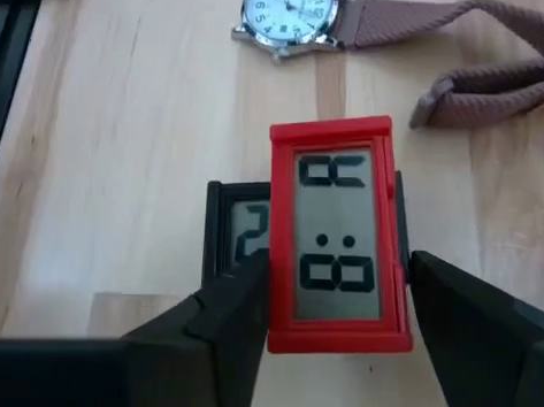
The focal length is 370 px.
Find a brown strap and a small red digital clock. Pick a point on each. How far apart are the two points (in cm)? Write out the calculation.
Brown strap: pixel (479, 94), depth: about 11.2 cm
Small red digital clock: pixel (337, 278), depth: about 9.5 cm
Offset across the image: about 6.8 cm
Depth offset = 11.2 - 9.5 = 1.7 cm
Distance = sqrt(offset across the image^2 + depth offset^2) = sqrt(6.8^2 + 1.7^2) = 7.0 cm
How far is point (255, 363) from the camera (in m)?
0.09
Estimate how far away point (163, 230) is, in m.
0.14
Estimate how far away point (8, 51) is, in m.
0.17
